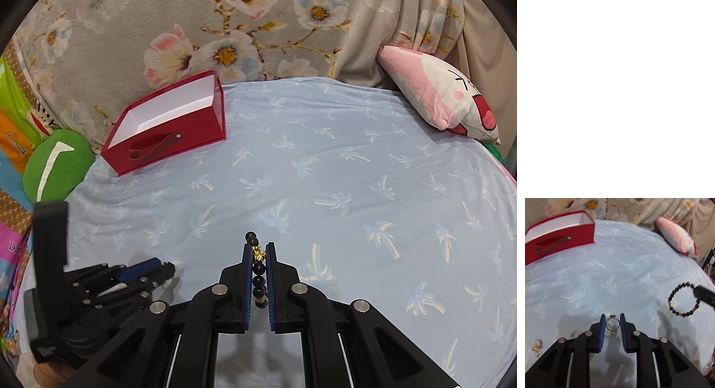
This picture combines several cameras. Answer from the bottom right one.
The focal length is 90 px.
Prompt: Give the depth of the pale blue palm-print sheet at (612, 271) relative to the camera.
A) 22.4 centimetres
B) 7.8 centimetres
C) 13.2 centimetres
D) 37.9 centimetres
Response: A

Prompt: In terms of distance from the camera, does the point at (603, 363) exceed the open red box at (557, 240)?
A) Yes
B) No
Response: B

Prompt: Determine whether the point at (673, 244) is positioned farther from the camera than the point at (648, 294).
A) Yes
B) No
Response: A

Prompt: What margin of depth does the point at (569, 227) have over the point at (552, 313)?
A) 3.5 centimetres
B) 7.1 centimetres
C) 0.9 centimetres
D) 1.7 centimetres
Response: B

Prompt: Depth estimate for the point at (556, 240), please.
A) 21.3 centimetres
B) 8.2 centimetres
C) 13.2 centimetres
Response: A

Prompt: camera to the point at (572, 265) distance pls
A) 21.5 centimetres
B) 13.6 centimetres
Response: A

